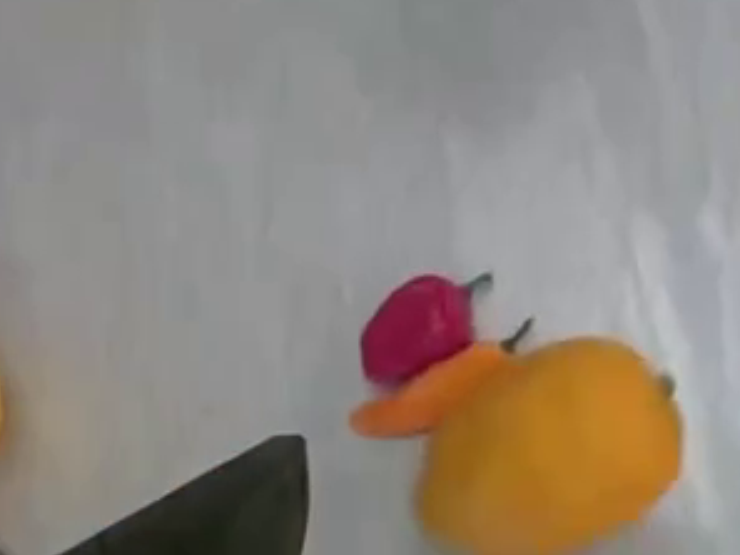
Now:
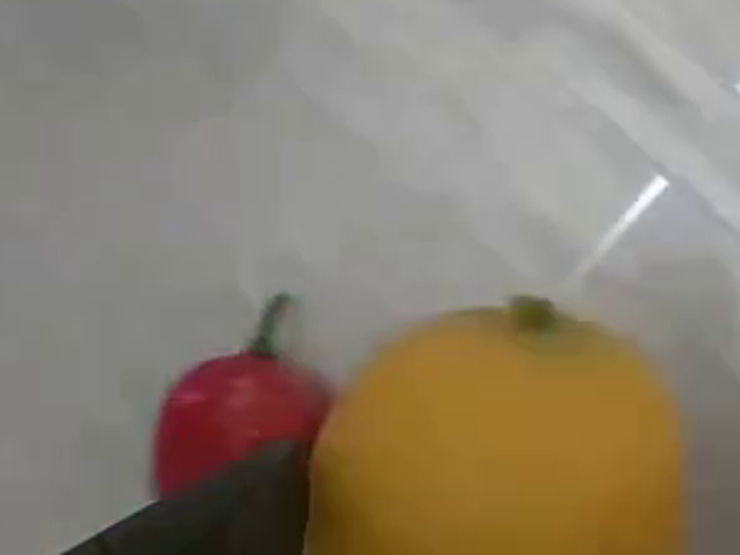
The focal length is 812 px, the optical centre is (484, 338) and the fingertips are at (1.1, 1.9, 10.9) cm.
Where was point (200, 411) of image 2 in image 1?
[422, 299]
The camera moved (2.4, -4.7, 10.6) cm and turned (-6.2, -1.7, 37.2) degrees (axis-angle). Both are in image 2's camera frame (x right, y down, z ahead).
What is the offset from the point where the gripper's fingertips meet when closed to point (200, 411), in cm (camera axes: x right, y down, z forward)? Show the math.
Same point in image 1: (422, 299)
Lens distortion: small
Corrected for the turn = (422, 299) rotated by (6.2, 1.7, -37.2) degrees = (405, 255)
Parallax in x = 405 - 200 = 205 px
Pixels from centre = 405 - 484 = -79 px
Depth = (focal length × move right - pixels from centre × move ahead) / parallax = (812 × 2.4 - (-79) × 10.6) / 205 = (1948.8 - (-837.4)) / 205 = 2786.2 / 205 = 13.6 cm
Right of the camera = (x - centre x) × depth / focal length = (200 - 484) × 13.6 / 812 = -4.8 cm
Down from the camera = (y - centre y) × depth / focal length = (411 - 338) × 13.6 / 812 = 1.2 cm
Offset = (right, down, depth) - fingertips = (-4.8, 1.2, 13.6) - (1.1, 1.9, 10.9) = (-5.9, -0.7, 2.7) cm
Would the fingertips close on that exact spot? no
